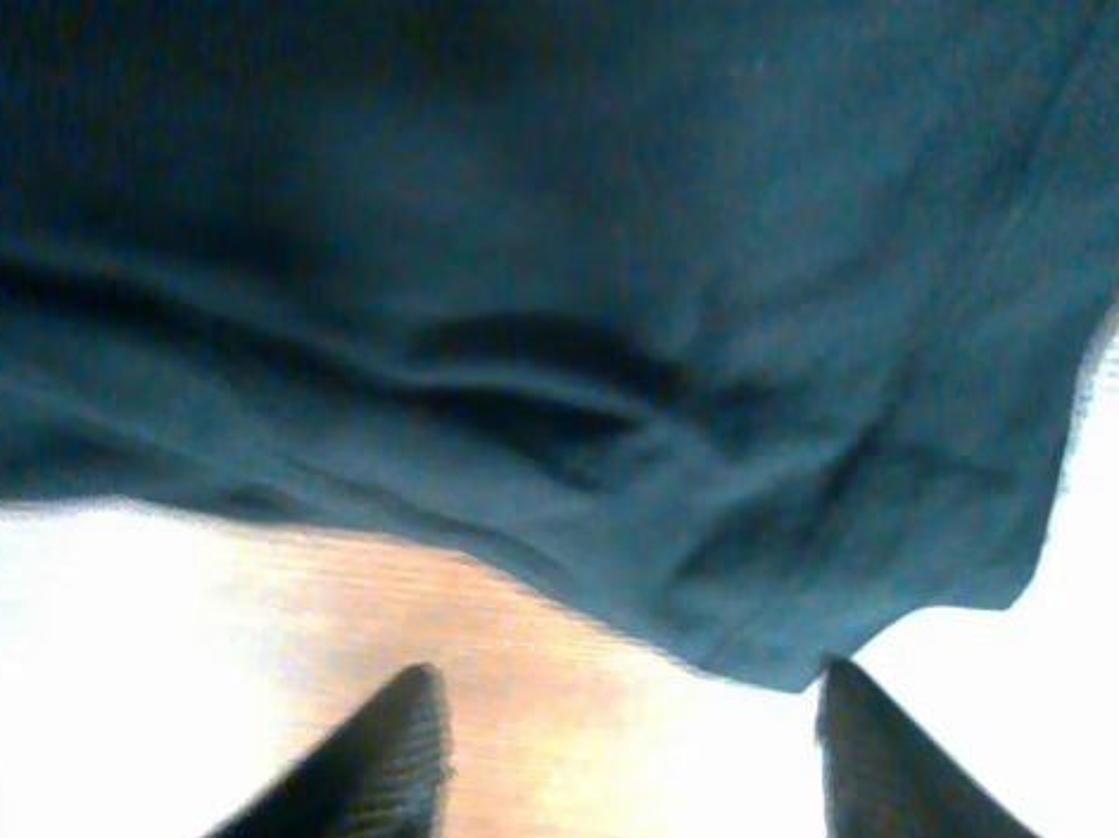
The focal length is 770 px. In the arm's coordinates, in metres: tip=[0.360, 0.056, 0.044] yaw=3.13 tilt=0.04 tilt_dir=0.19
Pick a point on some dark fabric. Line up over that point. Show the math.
Dark fabric: at (602, 293)
Spot straight below the gripper: (616, 506)
Gap right in the image ≈ -0.002 m
Gap up in the image ≈ 0.037 m
Image right, in the arm's axes = (cos(yaw), sin(yaw)) = (cos(3.13), sin(3.13)) = (-1.000, 0.012)
Image up, in the arm's axes = (-sin(yaw), cos(yaw)) = (-0.012, -1.000)
Move = gap right × image right + gap up × image up = -0.002 × (-1.000, 0.012) + 0.037 × (-0.012, -1.000) = (0.002, -0.037) m
Target = tip + move = (0.360, 0.056) + (0.002, -0.037) = (0.362, 0.019) m
Length of the move = √(0.002² + (-0.037)²) = 0.037 m
Lined up before moving (within 0.02 m)? 0.037 ≥ 0.02, so no
